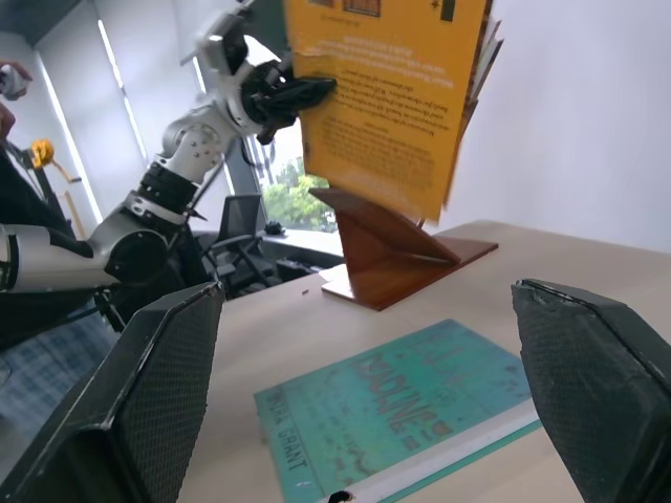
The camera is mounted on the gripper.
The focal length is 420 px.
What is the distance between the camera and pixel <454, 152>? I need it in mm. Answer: Maybe 361 mm.
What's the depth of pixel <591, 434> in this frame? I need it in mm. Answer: Maybe 70 mm.
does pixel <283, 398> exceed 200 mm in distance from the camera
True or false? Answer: True.
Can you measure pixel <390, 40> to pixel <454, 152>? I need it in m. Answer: Approximately 0.110 m.
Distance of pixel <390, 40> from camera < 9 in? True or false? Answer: False.
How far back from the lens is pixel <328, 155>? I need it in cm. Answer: That's 45.7 cm.
